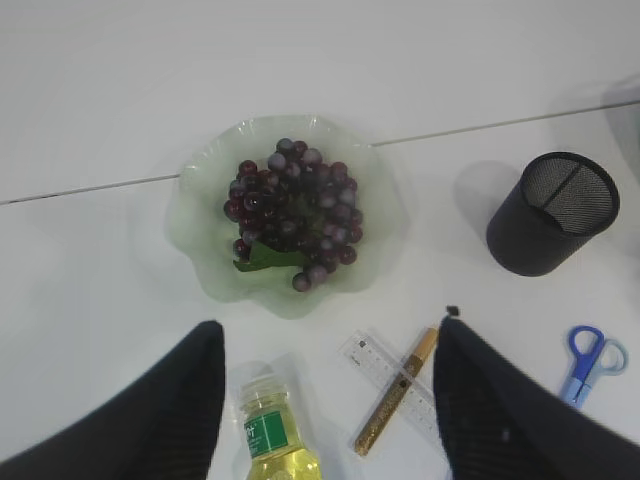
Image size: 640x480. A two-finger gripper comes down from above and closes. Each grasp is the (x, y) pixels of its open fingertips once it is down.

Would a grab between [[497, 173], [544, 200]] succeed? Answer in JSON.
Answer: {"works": true}

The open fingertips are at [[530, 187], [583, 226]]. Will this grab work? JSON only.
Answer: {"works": false, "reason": "too_narrow"}

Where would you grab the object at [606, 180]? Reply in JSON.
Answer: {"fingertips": [[515, 176], [600, 239]]}

